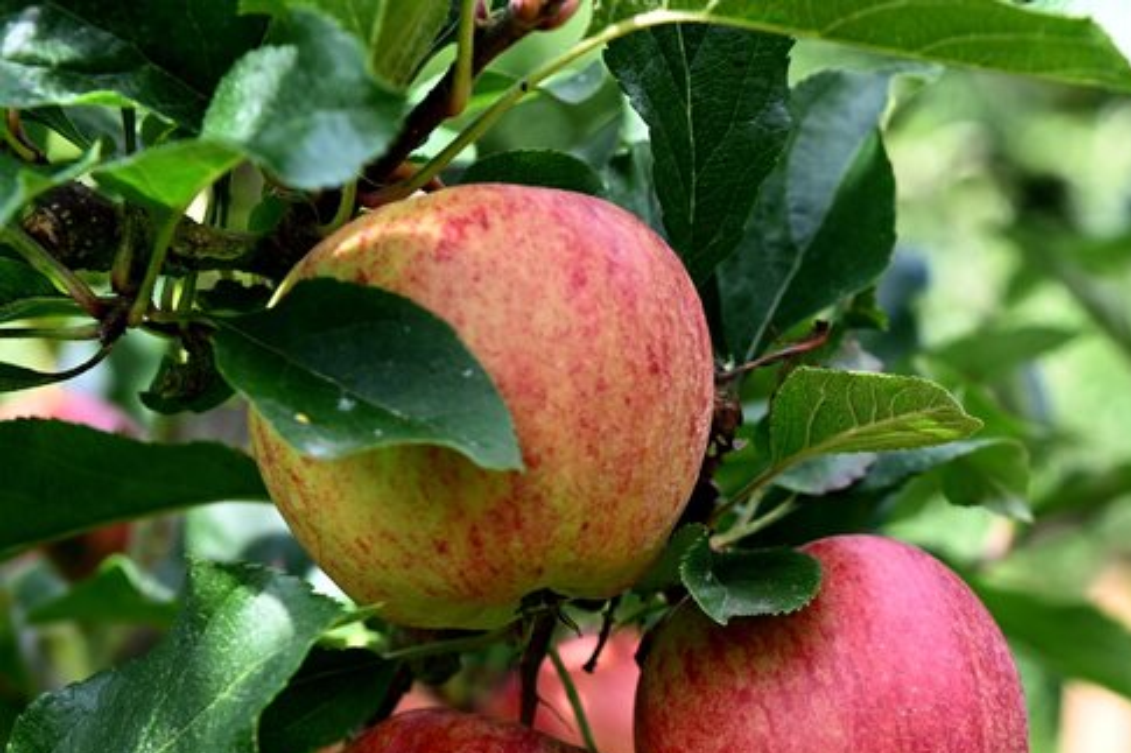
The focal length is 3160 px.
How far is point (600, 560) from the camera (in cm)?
51.9
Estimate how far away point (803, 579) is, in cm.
53.1
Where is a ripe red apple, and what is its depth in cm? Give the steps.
Pixel: (560, 395)
Opposite edges: (406, 623), (616, 208)
Apparent span = sqrt((616 - 406)^2 + (623 - 208)^2) = 465 px
Real span: about 7.4 cm
Distance from the camera = focal length * real span / apparent span = 3160 * 7.4 / 465 = 50.3 cm
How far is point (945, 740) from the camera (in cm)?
53.2
